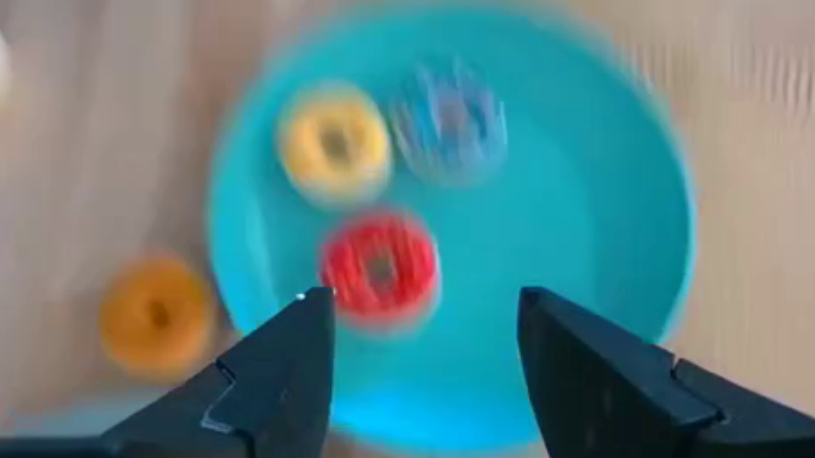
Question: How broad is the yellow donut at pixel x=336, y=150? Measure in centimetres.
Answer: 4.8 centimetres

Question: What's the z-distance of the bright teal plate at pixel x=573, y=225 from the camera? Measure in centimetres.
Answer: 25.7 centimetres

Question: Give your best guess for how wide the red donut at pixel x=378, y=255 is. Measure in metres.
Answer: 0.048 metres

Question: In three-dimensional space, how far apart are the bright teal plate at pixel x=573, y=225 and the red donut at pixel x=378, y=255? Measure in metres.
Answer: 0.088 metres

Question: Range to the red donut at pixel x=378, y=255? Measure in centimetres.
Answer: 24.1 centimetres

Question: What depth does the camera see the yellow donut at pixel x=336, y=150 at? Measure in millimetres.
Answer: 252 millimetres

